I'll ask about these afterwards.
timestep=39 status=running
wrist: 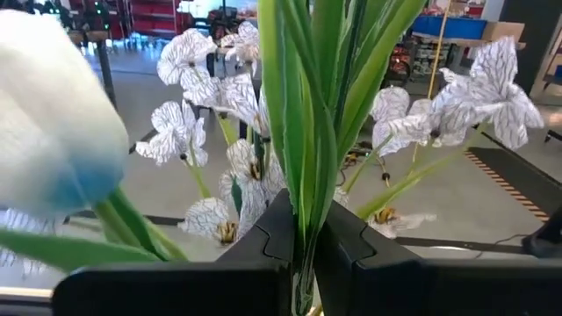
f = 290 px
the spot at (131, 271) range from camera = 0.1 feet
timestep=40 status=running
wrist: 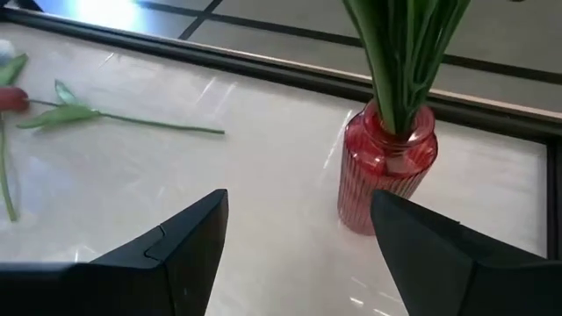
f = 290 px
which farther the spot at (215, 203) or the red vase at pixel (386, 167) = The red vase at pixel (386, 167)
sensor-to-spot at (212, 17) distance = 6.0 feet
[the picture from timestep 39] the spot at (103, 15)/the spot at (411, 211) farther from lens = The spot at (103, 15)
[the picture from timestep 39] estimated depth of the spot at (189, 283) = 0.1 feet
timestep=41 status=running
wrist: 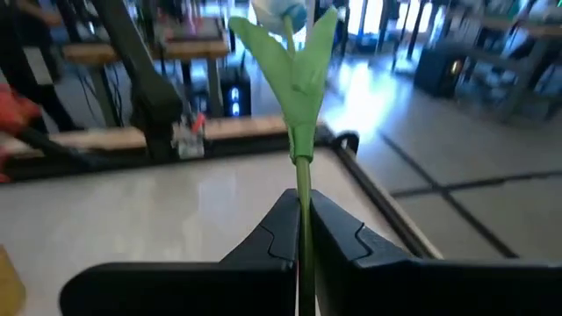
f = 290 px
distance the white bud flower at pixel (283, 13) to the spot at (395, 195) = 5.8 feet
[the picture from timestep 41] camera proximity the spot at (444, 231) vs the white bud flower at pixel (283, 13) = The white bud flower at pixel (283, 13)
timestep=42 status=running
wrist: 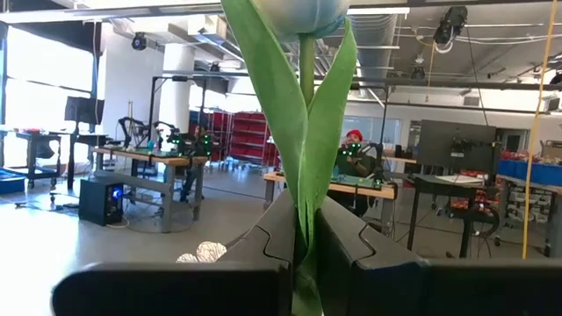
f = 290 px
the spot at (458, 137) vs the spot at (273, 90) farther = The spot at (458, 137)
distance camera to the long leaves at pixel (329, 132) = 0.3 feet
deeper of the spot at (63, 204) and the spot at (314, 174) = The spot at (63, 204)
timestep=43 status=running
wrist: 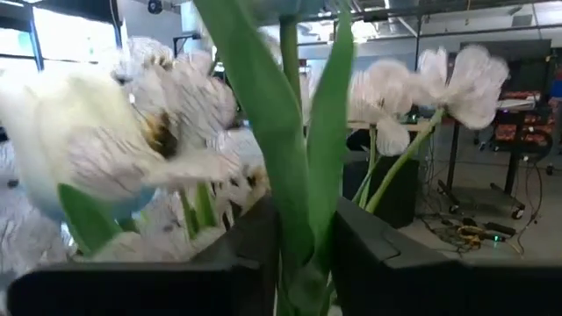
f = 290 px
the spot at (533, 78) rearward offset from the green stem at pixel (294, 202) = 7.3 feet
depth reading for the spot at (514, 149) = 8.4 feet
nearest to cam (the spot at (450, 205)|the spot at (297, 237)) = The spot at (297, 237)
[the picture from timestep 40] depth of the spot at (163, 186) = 1.0 feet
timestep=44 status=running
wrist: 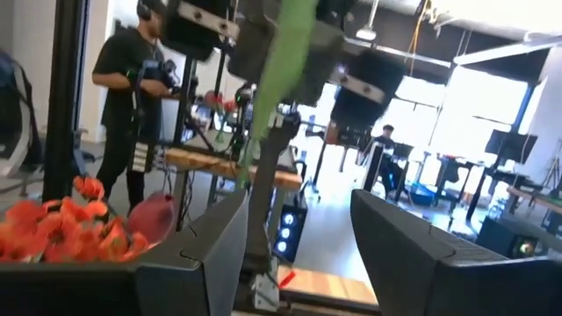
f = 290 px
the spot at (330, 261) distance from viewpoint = 7.9 feet
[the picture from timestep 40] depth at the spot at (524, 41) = 4.6 feet
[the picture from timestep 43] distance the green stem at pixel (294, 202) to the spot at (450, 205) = 10.0 feet
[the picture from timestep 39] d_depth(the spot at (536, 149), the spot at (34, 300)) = 8.3 feet
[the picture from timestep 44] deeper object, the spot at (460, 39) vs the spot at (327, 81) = The spot at (460, 39)
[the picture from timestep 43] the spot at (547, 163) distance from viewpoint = 11.1 feet
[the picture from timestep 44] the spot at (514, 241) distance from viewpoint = 8.7 feet
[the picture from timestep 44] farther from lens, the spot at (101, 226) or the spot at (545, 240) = The spot at (545, 240)
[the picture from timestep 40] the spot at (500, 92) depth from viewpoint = 4.2 feet
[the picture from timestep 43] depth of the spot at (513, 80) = 7.7 feet
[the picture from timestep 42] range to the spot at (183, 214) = 12.1 feet
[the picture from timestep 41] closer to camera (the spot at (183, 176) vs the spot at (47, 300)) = The spot at (47, 300)
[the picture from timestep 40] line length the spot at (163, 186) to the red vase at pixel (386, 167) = 0.8 feet
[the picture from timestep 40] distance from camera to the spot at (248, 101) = 1.1 feet
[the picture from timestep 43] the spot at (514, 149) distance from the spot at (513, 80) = 2.1 feet
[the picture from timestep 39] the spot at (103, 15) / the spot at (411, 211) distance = 11.8 feet
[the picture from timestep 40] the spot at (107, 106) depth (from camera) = 1.2 feet
